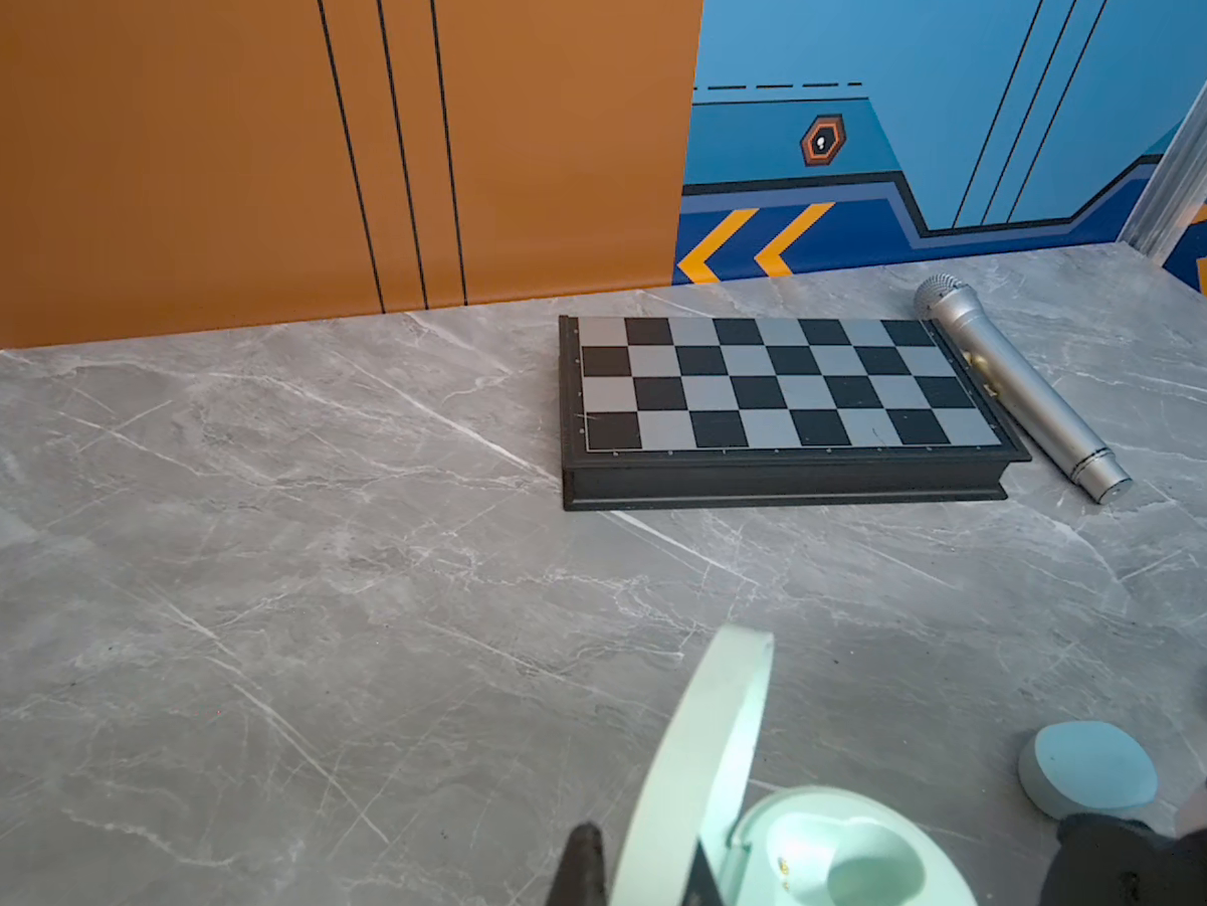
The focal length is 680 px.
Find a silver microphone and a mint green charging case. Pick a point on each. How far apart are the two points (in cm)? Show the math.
Silver microphone: pixel (949, 301), depth ≈ 58.4 cm
Mint green charging case: pixel (848, 900), depth ≈ 10.6 cm
Offset in the image plane ≈ 31.4 cm
Depth offset = 58.4 - 10.6 = 47.8 cm
Total distance = √(offset in the image plane² + depth offset²) = √(31.4² + 47.8²) = 57.2 cm
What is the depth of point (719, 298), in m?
0.646
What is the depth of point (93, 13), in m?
0.424
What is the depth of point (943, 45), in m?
0.599
